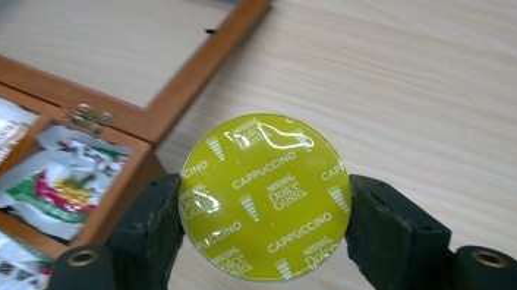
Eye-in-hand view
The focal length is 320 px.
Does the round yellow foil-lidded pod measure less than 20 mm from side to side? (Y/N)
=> N
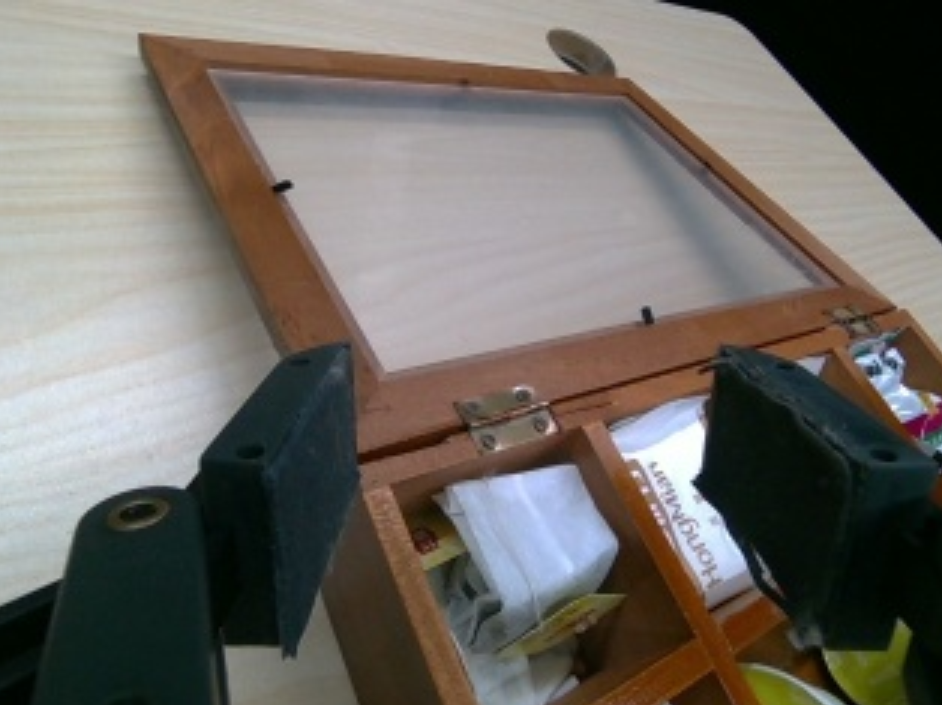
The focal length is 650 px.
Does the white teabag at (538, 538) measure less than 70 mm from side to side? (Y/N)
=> Y
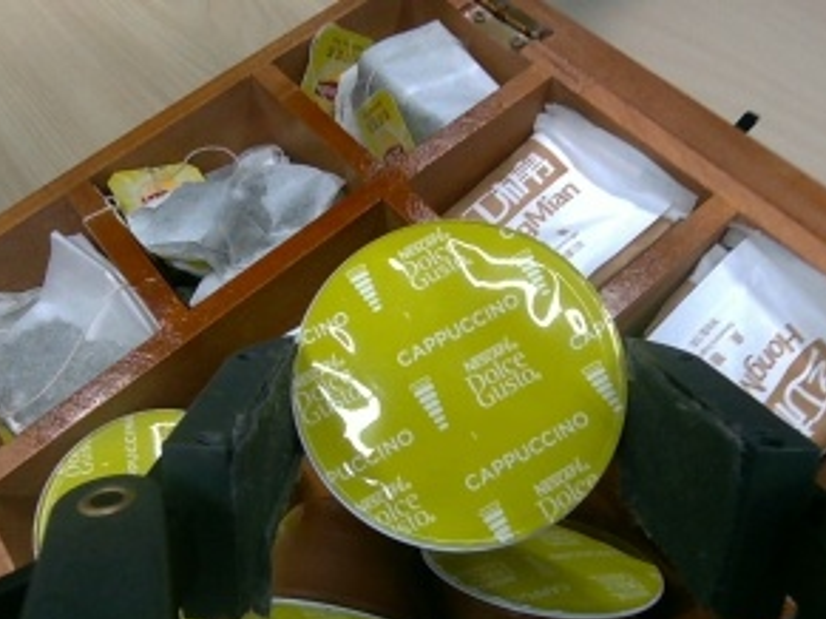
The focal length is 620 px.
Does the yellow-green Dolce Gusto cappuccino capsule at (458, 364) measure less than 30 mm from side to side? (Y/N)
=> N
